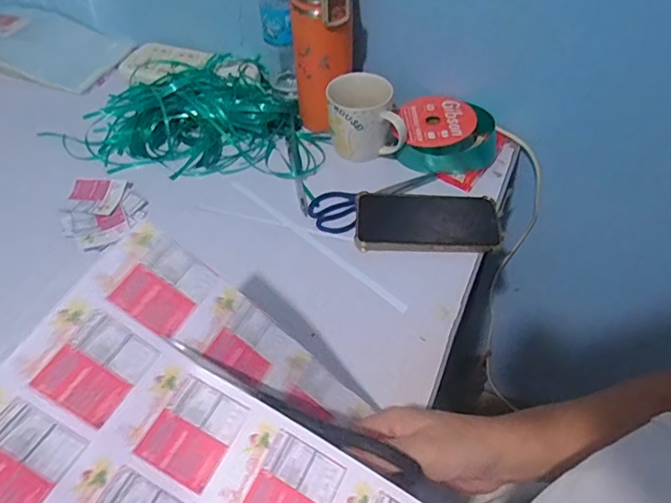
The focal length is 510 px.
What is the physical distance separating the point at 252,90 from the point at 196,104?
0.083 meters

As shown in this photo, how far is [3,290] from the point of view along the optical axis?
1.937 ft

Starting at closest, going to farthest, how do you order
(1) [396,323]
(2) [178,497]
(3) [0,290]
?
(2) [178,497], (1) [396,323], (3) [0,290]

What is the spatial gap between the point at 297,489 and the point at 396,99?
0.594 metres

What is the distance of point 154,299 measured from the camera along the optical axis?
34.9cm

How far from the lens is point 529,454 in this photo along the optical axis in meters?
0.347

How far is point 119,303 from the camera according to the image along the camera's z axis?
33.9 centimetres

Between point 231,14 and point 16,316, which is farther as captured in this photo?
point 231,14

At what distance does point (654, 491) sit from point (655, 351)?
732 mm

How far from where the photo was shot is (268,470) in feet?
1.044

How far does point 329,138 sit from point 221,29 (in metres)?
0.281

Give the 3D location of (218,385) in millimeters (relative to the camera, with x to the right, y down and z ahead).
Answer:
(-78, 90, 342)

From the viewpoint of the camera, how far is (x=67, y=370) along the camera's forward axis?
31.7 centimetres

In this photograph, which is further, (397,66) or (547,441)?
(397,66)

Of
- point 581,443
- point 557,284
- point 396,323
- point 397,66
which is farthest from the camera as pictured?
point 557,284

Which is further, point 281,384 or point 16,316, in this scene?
point 16,316

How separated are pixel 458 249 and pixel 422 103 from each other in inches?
9.32

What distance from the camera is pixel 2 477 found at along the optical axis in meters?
0.278

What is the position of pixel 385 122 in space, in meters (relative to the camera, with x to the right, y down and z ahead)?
(0.062, -0.160, 0.624)

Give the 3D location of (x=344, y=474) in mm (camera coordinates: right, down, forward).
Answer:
(5, 132, 304)

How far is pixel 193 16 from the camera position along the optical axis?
32.12 inches

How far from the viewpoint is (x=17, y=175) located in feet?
2.272

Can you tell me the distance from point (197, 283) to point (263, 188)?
31.0 cm
